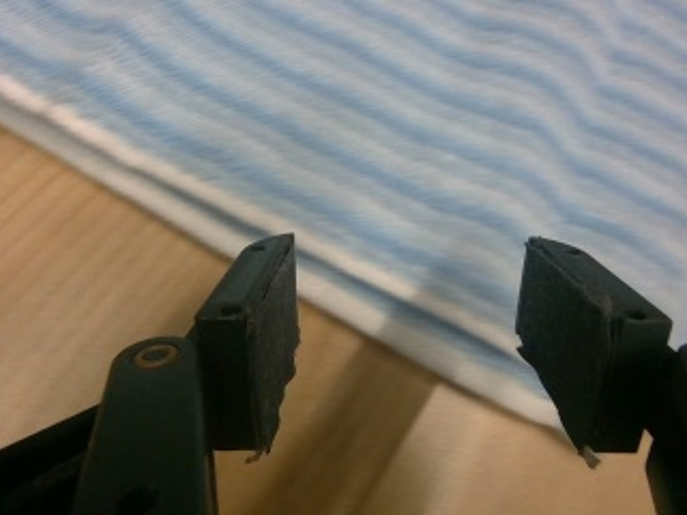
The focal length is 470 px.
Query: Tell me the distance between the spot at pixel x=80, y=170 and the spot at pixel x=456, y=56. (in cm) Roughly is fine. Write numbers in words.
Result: Thirteen centimetres
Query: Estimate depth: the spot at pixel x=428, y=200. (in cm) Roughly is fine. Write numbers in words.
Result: Fourteen centimetres
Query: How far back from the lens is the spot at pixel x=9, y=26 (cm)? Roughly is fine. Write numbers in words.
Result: Fourteen centimetres
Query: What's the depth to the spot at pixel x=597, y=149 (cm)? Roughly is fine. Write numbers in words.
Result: Sixteen centimetres
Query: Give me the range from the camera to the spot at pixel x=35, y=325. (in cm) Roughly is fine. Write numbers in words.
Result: Twelve centimetres
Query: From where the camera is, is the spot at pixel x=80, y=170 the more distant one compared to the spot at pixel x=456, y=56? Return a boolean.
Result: False
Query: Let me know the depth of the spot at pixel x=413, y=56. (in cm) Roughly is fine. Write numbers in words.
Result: Sixteen centimetres
